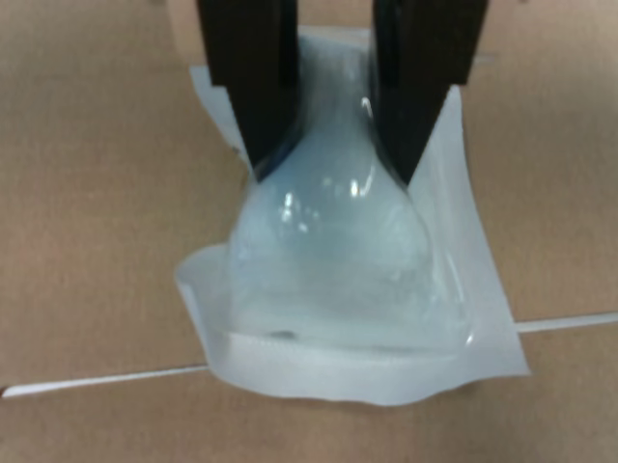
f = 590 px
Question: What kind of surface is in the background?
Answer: It is a plain brown surface that looks like cardboard.

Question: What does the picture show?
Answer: A gripper with dark fingers pinches a shiny, translucent plastic package with a white backing over a brown surface.

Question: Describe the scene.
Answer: Two dark gripper fingers are closed on a pale, translucent plastic package with a white backing. Behind it is a plain brown surface crossed by a thin, light line. The image is somewhat blurry.

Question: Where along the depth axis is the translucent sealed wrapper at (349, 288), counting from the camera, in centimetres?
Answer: 11.0

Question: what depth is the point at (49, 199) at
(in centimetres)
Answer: 12.5

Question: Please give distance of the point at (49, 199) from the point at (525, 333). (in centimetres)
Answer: 10.1

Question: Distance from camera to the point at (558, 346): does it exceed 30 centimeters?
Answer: Nope

